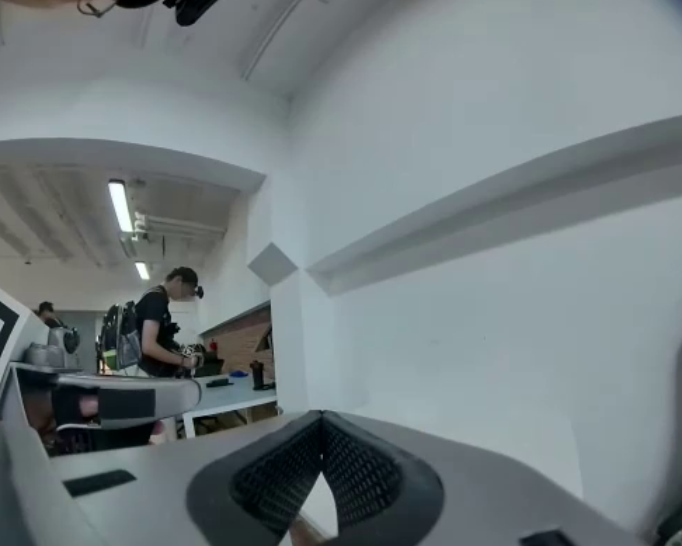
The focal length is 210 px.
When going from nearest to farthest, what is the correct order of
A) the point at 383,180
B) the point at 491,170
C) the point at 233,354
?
the point at 491,170
the point at 383,180
the point at 233,354

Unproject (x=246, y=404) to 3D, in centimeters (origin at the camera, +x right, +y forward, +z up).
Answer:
(-57.6, 106.0, -79.1)

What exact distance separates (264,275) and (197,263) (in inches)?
152.94

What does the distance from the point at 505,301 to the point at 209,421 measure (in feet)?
10.719

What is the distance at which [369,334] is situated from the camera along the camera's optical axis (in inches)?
36.70

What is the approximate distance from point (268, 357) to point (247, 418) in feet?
4.339

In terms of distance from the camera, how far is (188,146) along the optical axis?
37.52 inches

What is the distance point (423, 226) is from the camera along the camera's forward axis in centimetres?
78.3

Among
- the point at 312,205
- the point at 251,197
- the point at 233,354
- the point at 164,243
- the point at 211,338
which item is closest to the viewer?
the point at 312,205

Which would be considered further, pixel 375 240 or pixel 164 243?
pixel 164 243

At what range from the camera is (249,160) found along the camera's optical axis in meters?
1.177

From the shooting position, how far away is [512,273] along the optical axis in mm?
557

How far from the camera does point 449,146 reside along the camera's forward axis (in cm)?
59.0

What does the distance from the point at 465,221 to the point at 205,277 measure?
467.6 cm

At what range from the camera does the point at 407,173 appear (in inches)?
27.56

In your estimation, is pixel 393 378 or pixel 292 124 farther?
pixel 292 124

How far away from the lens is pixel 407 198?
693mm

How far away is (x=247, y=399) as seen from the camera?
1.115m

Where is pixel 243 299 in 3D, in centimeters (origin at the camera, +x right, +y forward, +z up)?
(-96.2, 195.5, -24.7)

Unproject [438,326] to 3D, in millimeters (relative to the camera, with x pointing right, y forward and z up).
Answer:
(351, 709, -183)

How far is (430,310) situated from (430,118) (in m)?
0.682

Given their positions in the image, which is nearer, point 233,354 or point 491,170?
point 491,170

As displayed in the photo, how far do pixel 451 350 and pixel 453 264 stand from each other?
11.67 inches
